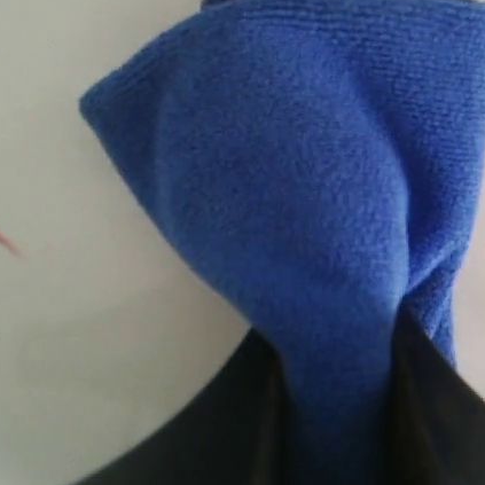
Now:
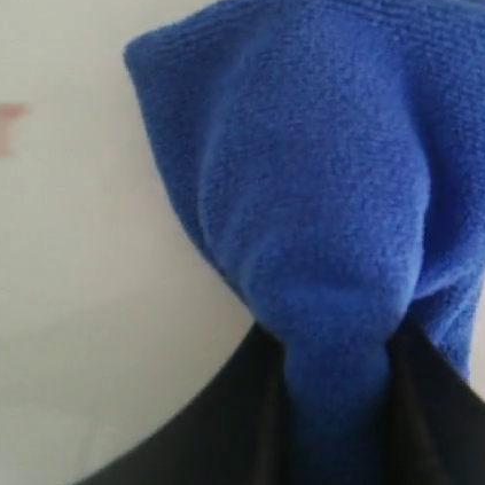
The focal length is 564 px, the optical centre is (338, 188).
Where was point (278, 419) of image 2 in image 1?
on the gripper
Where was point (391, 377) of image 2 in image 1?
on the gripper
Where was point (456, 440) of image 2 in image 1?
on the gripper
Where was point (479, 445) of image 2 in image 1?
on the gripper
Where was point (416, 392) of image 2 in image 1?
on the gripper
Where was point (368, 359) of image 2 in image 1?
on the gripper
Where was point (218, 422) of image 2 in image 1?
on the gripper
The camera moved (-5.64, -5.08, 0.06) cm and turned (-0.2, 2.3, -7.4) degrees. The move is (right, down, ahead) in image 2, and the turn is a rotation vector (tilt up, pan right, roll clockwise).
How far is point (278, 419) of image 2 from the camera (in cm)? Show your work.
Same point in image 1: it moves with the camera, so can't triangulate
Depth by eye ≈ 7.7 cm
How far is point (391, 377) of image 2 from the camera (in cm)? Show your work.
Same point in image 1: it moves with the camera, so can't triangulate
Depth by eye ≈ 8.7 cm
